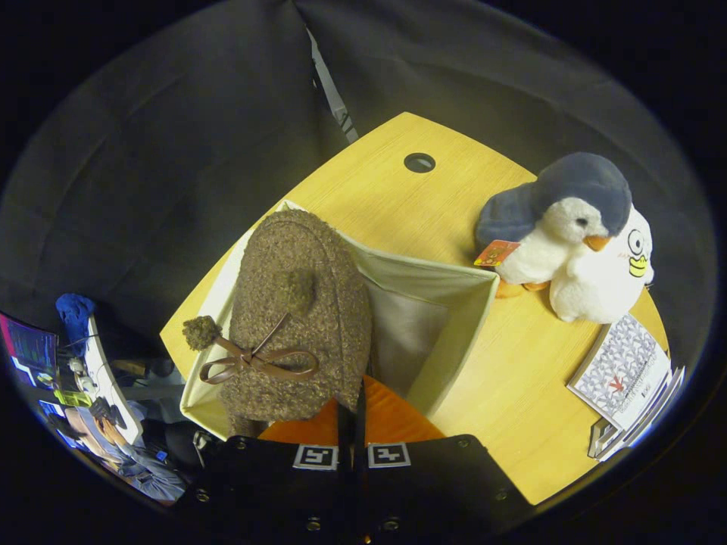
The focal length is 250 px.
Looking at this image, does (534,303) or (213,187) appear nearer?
(534,303)

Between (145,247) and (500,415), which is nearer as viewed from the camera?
(500,415)

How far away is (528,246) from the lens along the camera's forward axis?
22.0cm

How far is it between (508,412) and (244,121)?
0.888 metres

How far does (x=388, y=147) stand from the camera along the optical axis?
441mm

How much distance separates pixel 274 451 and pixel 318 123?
0.854 meters

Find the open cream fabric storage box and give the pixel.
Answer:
(466, 317)

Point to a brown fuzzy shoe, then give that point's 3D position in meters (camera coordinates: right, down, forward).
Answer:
[303,317], at (-0.030, 0.026, 0.120)

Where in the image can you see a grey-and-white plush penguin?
(563, 219)

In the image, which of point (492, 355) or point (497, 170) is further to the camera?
point (497, 170)

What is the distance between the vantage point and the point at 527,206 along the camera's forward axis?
20.9cm

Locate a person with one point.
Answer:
(122, 450)

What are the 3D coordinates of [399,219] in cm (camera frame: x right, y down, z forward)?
(5.7, -9.5, 38.0)

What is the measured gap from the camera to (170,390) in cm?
73.7

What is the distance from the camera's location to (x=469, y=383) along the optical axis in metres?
0.282

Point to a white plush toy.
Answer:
(609, 284)

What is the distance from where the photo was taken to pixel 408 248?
361 mm

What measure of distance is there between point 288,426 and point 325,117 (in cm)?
86.2

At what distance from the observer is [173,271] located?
0.700m

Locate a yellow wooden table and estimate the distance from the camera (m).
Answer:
(511, 393), 0.262 m

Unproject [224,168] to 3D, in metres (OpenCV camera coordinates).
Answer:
(-0.388, -0.346, 0.568)

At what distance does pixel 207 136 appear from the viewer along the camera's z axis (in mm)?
447

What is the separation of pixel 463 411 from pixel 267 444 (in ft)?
1.005
